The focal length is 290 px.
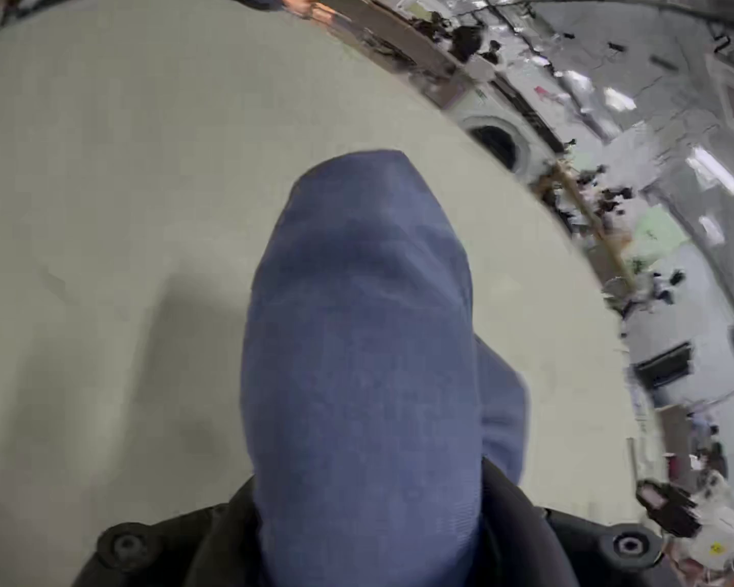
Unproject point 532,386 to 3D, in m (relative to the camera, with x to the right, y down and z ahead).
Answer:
(0.183, 0.102, 0.277)

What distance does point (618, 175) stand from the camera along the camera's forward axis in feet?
14.057

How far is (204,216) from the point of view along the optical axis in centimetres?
16.2

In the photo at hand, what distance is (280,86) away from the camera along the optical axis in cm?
29.8

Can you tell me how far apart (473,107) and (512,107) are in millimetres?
187

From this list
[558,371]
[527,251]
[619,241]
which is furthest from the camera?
[619,241]

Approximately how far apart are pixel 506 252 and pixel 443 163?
0.192m

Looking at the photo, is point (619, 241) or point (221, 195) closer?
point (221, 195)

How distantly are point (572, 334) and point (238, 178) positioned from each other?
22.30 inches

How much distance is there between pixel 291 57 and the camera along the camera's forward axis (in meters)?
0.379

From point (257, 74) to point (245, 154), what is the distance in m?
0.189

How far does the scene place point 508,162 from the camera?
1330 millimetres

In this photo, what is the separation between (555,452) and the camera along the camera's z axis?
24.8 centimetres

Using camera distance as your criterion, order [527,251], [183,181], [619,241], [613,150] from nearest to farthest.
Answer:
[183,181] < [527,251] < [619,241] < [613,150]

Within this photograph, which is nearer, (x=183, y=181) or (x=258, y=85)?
(x=183, y=181)

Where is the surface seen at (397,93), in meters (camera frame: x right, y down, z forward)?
(0.071, -0.499, 0.615)

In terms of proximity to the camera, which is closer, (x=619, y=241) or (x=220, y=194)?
(x=220, y=194)

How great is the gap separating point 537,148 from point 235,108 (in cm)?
149.2

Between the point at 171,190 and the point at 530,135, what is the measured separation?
1535mm

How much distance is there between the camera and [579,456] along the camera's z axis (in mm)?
273

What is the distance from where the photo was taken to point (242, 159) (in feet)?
0.661

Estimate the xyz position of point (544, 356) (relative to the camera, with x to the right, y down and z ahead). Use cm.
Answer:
(23.2, 8.0, 32.9)

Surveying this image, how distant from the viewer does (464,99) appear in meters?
1.104
